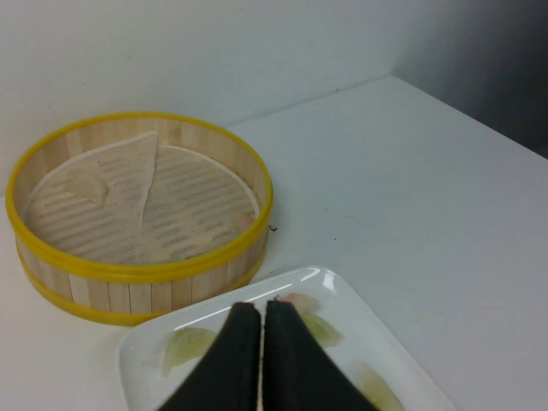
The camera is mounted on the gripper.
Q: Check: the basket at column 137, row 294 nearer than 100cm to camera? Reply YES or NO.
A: YES
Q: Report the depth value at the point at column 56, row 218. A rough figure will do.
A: Close to 50cm.
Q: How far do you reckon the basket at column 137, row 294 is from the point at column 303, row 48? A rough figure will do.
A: Around 46cm, point to point.
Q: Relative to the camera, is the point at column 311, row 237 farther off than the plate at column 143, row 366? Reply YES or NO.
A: YES
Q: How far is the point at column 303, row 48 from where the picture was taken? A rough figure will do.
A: Around 75cm.
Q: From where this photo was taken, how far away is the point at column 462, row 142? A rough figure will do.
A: Estimated at 80cm.
